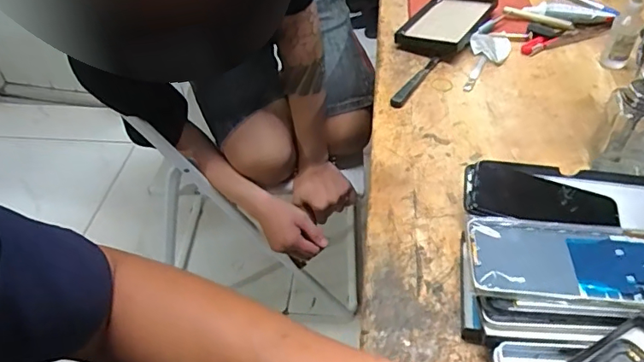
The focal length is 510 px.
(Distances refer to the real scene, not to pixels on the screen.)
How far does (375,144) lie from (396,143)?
0.079 ft

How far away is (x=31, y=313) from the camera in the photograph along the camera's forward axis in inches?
13.18

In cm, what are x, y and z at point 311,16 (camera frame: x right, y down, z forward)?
(-1.5, -23.4, 72.4)

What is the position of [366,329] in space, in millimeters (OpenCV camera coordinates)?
(37, 121, 419)

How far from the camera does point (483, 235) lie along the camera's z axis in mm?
432

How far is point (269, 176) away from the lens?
893 millimetres

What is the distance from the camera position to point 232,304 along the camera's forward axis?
1.208ft

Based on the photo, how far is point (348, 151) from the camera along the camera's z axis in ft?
3.197

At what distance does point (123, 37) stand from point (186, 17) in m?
0.262

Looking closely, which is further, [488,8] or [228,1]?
[228,1]

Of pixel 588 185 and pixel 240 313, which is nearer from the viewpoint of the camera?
pixel 240 313

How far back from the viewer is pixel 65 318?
13.56 inches

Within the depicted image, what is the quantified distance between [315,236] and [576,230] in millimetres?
488

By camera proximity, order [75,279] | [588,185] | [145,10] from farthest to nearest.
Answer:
[145,10] → [588,185] → [75,279]

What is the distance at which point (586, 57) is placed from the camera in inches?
27.26

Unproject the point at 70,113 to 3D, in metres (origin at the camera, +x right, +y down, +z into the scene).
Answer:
(-0.789, -0.214, 1.626)

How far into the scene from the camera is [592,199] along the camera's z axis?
0.491m

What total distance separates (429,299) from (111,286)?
0.817 ft

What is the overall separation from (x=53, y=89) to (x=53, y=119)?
120mm

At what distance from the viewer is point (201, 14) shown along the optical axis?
3.819 ft

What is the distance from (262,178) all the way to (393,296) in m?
0.496

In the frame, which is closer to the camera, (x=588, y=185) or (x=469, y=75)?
(x=588, y=185)

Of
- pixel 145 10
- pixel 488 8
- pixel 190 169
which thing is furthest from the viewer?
pixel 145 10
